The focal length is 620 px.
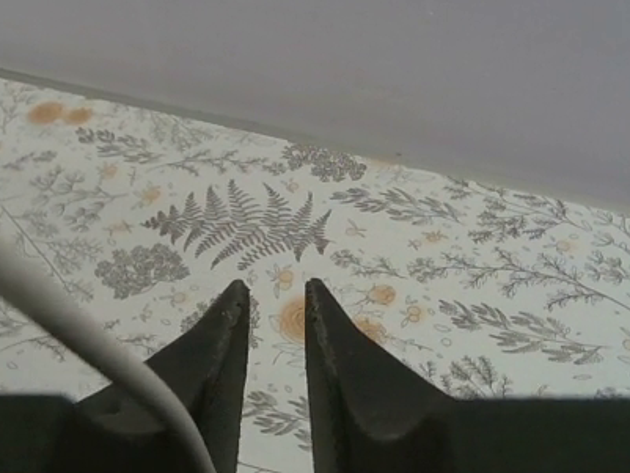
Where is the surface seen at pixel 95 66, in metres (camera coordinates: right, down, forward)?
(-0.246, -0.190, 0.671)

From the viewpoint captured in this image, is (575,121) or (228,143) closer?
(575,121)

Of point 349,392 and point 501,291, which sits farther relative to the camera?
point 501,291

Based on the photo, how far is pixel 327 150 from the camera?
1.859 ft

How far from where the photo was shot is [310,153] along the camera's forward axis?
0.565 m

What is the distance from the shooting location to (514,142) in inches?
20.67

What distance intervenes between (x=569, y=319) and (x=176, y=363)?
0.391 meters

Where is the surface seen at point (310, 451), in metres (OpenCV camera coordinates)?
(-0.003, 0.129, 0.375)

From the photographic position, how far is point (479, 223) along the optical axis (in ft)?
1.623

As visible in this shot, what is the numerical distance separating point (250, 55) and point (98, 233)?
8.57 inches

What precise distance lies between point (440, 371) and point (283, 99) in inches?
12.21

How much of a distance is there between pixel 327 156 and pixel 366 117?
0.053 meters

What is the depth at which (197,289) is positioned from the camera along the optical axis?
1.518 feet

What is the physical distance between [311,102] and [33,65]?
365 mm

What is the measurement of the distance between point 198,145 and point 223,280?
0.170m

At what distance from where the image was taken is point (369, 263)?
47.3 cm

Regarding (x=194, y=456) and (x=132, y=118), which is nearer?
(x=194, y=456)

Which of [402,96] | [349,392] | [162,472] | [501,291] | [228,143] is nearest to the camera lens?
[162,472]

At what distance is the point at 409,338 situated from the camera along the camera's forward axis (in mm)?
426

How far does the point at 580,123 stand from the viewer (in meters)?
0.491

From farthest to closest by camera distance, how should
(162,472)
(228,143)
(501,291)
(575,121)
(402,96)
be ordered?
(228,143) > (402,96) > (575,121) > (501,291) > (162,472)

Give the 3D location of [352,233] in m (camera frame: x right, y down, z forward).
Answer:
(0.029, -0.003, 0.495)

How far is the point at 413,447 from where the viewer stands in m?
0.043
